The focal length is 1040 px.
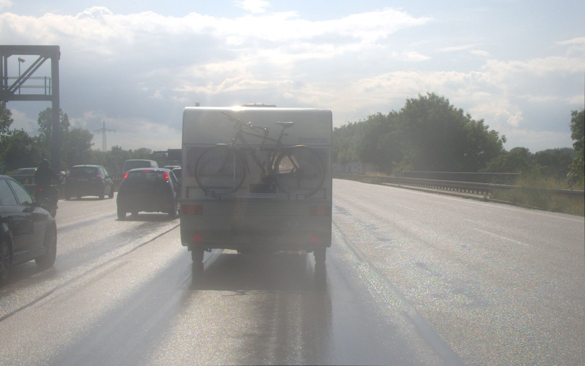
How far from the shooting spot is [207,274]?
14527 mm

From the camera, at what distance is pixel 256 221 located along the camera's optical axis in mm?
14427

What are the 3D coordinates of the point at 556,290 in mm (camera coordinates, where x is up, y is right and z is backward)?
(-1369, 3291, -12915)

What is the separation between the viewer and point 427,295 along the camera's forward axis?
1246cm

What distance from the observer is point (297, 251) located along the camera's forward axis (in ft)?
49.2

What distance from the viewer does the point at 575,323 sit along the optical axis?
10.2 metres

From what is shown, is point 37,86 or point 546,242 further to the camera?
point 37,86

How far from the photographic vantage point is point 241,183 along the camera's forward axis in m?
14.4

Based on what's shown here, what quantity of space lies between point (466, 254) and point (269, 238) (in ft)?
17.0

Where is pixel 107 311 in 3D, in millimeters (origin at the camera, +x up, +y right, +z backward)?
(-1365, -1901, -10859)

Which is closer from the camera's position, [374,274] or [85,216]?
[374,274]

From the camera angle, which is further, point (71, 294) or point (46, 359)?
point (71, 294)

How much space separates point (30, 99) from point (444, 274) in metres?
44.8

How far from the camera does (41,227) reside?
577 inches

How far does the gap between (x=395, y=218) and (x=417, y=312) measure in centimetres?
1979

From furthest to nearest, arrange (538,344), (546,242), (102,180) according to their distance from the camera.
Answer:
(102,180), (546,242), (538,344)

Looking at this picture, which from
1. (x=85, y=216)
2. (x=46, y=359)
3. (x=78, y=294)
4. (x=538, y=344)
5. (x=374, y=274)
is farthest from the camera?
(x=85, y=216)

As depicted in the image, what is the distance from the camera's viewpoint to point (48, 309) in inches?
432

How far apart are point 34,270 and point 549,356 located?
8524mm

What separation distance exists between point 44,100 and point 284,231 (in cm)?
4430

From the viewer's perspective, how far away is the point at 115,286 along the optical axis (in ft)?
43.3

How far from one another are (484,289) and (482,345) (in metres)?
4.40

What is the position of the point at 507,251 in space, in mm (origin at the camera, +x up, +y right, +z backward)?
(-1311, 3952, -19009)
